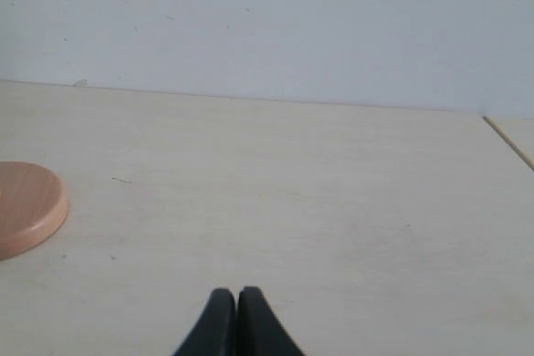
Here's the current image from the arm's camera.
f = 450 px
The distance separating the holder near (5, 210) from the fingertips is 33.6 centimetres.
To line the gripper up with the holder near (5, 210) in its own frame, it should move 19.8 centimetres to the left and 7.2 centimetres down.
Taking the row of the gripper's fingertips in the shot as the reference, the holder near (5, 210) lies above it.
